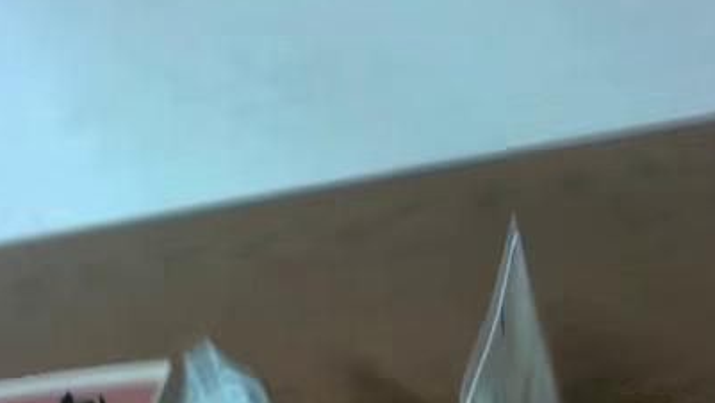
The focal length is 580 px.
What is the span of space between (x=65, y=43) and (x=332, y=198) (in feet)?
1.071

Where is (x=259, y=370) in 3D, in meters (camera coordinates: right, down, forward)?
(-0.079, 0.138, 0.468)

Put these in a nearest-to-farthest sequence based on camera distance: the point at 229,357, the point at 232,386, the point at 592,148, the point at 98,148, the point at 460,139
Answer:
1. the point at 232,386
2. the point at 229,357
3. the point at 592,148
4. the point at 460,139
5. the point at 98,148

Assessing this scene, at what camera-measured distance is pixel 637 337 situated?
1.287 ft

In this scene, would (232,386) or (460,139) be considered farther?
(460,139)

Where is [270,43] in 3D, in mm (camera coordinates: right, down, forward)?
(-89, -162, 616)

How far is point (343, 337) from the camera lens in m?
0.471

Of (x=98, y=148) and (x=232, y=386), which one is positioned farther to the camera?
(x=98, y=148)

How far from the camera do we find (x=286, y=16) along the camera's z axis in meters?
0.600

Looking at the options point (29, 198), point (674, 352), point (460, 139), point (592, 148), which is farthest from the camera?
point (29, 198)

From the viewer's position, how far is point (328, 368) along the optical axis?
450mm

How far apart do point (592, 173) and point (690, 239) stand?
0.129 meters

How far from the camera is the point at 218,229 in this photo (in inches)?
26.13

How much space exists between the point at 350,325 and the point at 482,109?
0.289m

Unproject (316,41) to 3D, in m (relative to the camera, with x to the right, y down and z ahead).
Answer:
(-0.041, -0.163, 0.611)

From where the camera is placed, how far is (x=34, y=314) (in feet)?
2.034

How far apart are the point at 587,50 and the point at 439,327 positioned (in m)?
0.332

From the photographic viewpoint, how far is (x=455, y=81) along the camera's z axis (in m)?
0.617

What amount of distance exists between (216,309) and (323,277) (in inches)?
4.14

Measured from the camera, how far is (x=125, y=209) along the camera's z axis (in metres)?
0.747

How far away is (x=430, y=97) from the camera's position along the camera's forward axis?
0.628 m

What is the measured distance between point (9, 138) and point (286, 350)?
0.464 m

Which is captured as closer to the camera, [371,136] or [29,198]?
[371,136]
